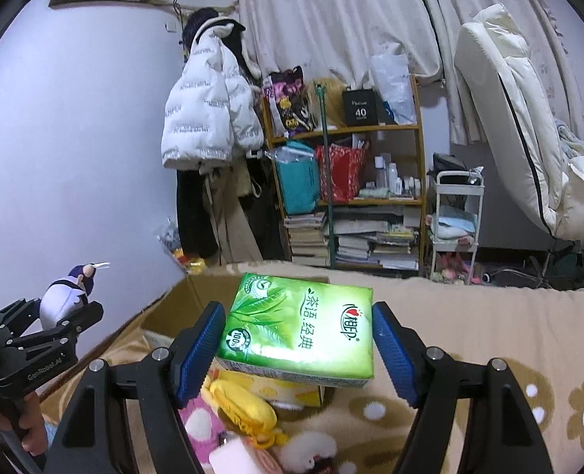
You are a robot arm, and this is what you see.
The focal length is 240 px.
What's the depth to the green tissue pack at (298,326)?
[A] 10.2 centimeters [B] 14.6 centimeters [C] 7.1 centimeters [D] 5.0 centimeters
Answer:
A
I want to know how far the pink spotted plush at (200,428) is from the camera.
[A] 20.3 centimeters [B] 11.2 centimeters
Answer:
A
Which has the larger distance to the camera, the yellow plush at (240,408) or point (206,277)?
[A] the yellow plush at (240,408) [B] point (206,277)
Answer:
B
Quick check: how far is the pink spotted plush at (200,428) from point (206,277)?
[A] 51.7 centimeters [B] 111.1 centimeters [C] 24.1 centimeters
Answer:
C
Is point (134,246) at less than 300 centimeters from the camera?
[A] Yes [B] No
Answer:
A
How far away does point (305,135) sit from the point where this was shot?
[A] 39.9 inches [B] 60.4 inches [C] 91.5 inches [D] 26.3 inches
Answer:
A
